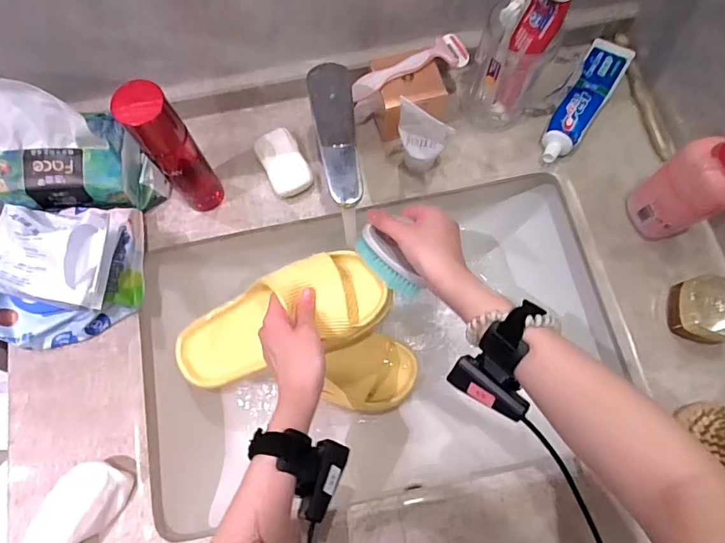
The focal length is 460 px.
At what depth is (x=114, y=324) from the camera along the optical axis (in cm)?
50.1

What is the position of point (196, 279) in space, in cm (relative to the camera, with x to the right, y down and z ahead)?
(-22.9, 1.1, 63.1)

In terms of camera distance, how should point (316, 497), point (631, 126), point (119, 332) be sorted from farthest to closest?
point (631, 126)
point (119, 332)
point (316, 497)

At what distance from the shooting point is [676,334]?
0.499 meters

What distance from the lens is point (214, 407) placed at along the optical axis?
600 mm

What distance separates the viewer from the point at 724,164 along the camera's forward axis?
1.396 ft

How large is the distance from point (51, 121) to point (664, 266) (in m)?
0.675

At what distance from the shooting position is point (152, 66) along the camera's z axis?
518 mm

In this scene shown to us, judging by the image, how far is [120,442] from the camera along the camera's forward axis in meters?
0.473

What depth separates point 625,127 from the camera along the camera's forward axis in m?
0.577

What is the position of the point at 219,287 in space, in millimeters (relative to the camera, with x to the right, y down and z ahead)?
(-203, 23, 651)

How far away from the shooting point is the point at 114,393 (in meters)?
0.485

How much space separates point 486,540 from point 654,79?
57.2 centimetres

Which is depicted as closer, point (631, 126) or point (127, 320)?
point (127, 320)

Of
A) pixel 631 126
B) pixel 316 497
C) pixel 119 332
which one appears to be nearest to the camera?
pixel 316 497

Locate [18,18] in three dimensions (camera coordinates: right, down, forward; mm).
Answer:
(-328, -242, 435)

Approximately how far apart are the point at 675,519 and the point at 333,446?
0.884 ft

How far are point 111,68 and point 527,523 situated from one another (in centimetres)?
64.3

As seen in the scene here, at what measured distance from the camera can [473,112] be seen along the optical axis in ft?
1.876

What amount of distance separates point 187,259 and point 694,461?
1.874ft

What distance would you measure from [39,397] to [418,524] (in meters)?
0.415

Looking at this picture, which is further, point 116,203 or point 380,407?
point 380,407

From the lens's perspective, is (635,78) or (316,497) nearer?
(316,497)
